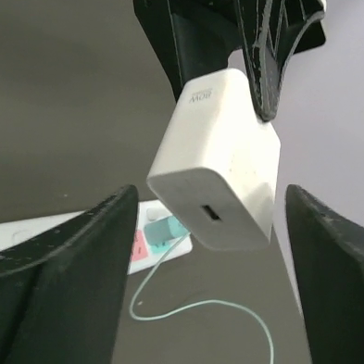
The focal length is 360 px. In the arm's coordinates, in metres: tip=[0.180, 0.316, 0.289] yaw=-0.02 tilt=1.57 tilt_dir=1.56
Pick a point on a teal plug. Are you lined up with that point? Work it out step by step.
Teal plug: pixel (163, 227)
Spot straight below the gripper: (211, 194)
Offset right in the image ≈ 0.169 m (measured parallel to the ground, though from here the point appears left of the landing spot)
Offset up in the image ≈ 0.120 m (measured parallel to the ground, though from here the point appears below the landing spot)
Image right, in the arm's axes = (cos(yaw), sin(yaw)) = (cos(-0.02), sin(-0.02)) = (1.000, -0.020)
Image up, in the arm's axes = (-sin(yaw), cos(yaw)) = (0.020, 1.000)
Move = offset right * image right + offset up * image up = 0.169 * (1.000, -0.020) + 0.120 * (0.020, 1.000) = (0.171, 0.117) m
New position = tip + move = (0.180, 0.316) + (0.171, 0.117) = (0.351, 0.433) m
Distance to move = sqrt(0.171^2 + 0.117^2) = 0.207 m
Lined up (within 0.02 m)? 0.207 >= 0.02, so no
